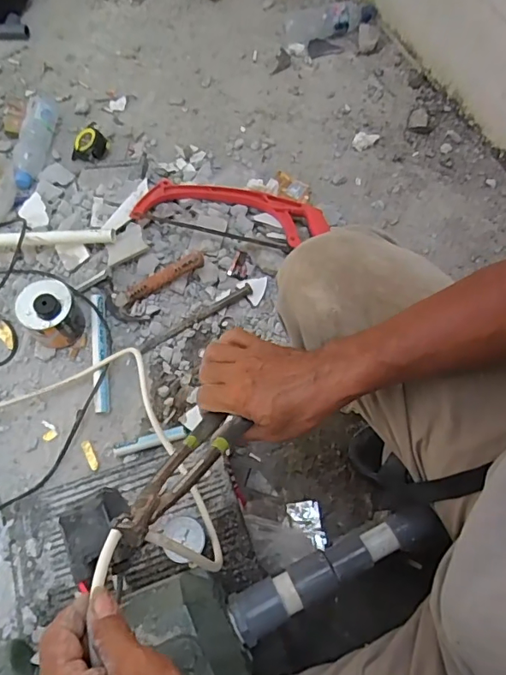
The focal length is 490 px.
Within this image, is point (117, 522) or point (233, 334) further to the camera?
point (233, 334)

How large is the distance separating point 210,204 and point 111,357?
369 mm

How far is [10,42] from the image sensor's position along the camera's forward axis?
125.5 cm

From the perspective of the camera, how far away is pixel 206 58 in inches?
48.14

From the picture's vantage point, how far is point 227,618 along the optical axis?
0.516m

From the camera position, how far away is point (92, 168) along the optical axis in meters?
1.071

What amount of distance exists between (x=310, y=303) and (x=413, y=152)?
0.708 m

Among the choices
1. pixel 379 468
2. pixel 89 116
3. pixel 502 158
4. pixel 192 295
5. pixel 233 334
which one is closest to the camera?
pixel 233 334

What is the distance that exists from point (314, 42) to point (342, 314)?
97.5 cm

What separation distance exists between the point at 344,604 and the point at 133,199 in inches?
31.76

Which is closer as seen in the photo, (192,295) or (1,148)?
(192,295)

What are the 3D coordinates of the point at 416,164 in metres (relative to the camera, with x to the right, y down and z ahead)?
(0.346, -0.365, 1.047)

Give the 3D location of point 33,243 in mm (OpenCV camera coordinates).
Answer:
(-423, -181, 937)

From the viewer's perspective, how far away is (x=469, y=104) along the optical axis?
41.07 inches

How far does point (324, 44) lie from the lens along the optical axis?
1.190 metres

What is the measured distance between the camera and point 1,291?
943 mm

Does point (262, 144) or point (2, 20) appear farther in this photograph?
point (2, 20)

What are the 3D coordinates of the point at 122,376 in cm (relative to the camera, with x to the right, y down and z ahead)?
(-24.1, 7.2, 90.3)

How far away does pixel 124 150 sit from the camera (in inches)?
43.09

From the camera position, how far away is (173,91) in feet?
3.858

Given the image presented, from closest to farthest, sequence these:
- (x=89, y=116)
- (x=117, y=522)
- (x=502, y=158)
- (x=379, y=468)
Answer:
(x=117, y=522)
(x=379, y=468)
(x=502, y=158)
(x=89, y=116)

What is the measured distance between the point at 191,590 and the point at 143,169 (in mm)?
822

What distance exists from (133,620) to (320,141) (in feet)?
3.185
